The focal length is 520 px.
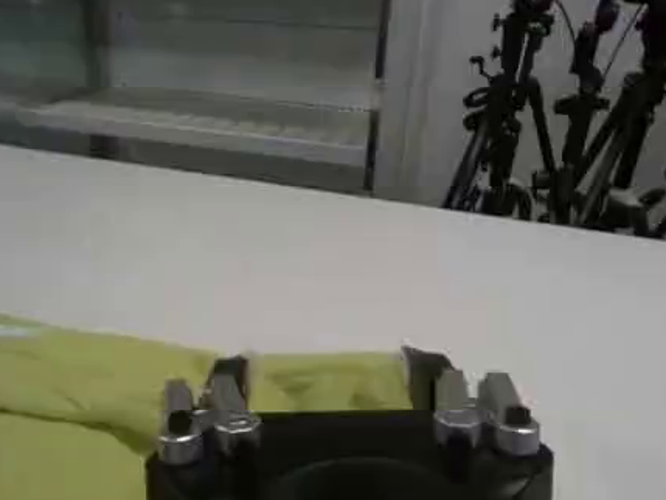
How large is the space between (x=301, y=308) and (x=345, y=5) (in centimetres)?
112.6

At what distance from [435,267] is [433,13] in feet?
3.822

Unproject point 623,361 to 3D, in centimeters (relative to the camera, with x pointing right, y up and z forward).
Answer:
(20.2, -7.7, 36.0)

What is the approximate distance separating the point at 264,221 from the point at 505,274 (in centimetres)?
24.8

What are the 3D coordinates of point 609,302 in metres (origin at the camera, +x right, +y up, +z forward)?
(0.231, -0.043, 0.433)

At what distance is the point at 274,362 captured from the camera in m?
0.328

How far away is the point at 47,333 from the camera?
1.098 ft

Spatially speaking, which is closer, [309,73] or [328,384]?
[328,384]

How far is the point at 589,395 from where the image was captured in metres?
0.326

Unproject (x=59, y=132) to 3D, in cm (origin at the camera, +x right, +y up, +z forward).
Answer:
(-77.8, 33.3, 143.9)

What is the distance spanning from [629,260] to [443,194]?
3.472 ft

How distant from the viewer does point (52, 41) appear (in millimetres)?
1362

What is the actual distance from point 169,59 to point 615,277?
54.45 inches

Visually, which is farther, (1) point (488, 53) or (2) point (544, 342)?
(1) point (488, 53)

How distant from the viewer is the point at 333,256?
1.572 feet

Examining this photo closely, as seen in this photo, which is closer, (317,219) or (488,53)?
(317,219)

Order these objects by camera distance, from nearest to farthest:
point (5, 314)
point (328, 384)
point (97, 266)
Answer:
1. point (328, 384)
2. point (5, 314)
3. point (97, 266)

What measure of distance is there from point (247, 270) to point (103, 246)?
0.472 feet

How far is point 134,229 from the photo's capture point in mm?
513

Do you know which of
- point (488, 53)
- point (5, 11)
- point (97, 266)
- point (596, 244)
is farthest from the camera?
point (488, 53)

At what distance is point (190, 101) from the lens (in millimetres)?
1396

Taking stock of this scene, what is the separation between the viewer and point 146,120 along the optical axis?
47.63 inches

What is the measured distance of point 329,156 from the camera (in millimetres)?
1072
